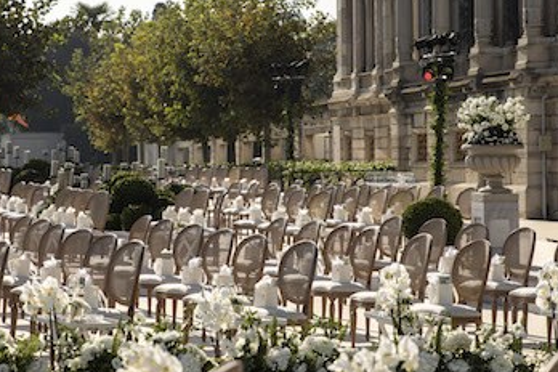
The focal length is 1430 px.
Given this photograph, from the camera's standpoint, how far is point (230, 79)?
49.8 meters

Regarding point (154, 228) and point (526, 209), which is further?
point (526, 209)

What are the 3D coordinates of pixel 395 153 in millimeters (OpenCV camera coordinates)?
(3729, -1056, 45849)

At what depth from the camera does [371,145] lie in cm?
4977

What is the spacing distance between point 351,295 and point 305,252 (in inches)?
45.9

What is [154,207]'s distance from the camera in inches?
1183

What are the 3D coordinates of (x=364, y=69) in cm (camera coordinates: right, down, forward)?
(311, -422, 5181)

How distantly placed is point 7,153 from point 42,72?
466 cm

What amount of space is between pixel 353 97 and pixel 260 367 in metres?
40.9

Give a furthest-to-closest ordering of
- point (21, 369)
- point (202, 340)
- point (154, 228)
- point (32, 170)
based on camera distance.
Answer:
point (32, 170) > point (154, 228) > point (202, 340) > point (21, 369)

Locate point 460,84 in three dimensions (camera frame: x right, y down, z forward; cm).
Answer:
(512, -286, 4018)

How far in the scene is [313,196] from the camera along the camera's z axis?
25916 millimetres

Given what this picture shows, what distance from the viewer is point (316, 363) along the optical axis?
10.6 meters

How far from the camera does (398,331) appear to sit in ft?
36.3

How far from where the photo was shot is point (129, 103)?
69.1 metres

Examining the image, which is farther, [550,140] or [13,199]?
[550,140]

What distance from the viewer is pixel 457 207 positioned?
80.3 feet

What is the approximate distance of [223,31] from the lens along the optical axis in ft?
164

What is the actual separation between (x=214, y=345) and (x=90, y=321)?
1114mm

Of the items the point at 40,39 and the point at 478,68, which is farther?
the point at 40,39

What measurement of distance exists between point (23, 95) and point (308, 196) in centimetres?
2460

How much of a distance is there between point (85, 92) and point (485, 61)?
39868 mm

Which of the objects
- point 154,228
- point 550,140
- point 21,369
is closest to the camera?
point 21,369
